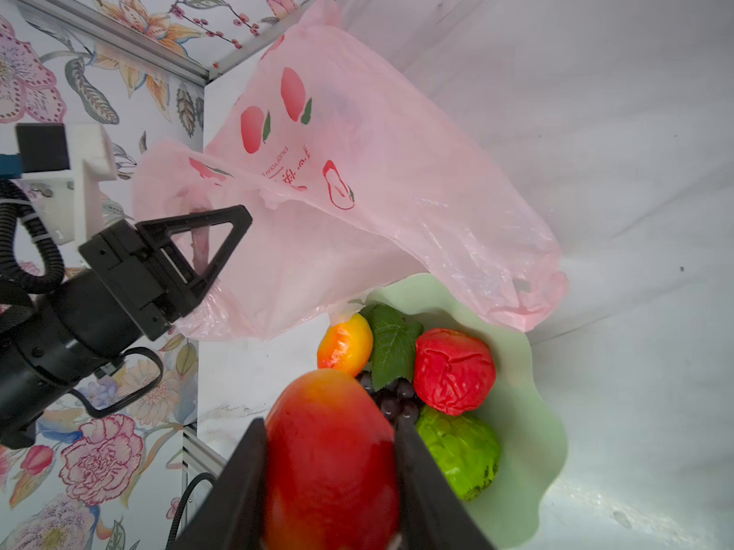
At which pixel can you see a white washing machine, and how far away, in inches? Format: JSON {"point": null, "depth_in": null}
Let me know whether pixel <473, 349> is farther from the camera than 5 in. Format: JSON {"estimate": true}
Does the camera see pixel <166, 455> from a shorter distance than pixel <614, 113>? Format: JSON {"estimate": false}
